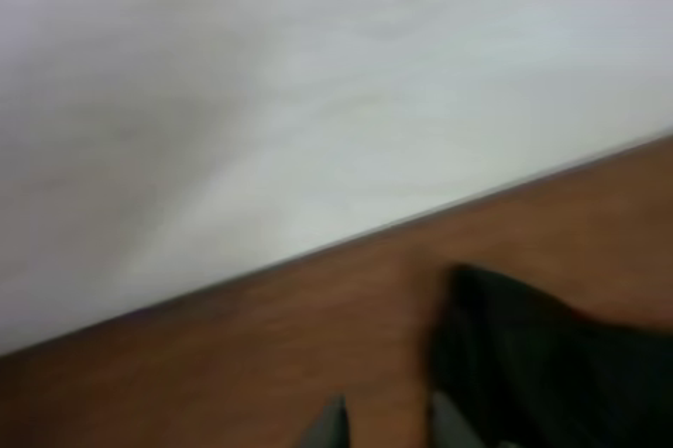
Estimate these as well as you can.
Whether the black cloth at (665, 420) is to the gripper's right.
Yes

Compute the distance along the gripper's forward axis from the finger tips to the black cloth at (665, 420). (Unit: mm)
66

